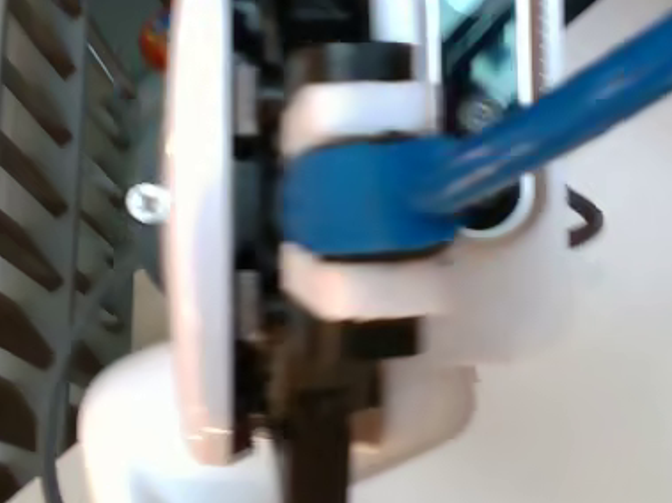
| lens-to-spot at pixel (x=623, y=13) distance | 1.66 m |
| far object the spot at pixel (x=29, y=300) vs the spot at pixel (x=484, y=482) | the spot at pixel (x=29, y=300) |
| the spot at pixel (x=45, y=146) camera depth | 3.53 m |
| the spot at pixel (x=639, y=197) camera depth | 1.58 m |
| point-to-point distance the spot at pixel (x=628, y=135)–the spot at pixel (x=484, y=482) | 0.56 m |
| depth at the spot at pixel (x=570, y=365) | 1.52 m |
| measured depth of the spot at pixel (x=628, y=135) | 1.61 m |
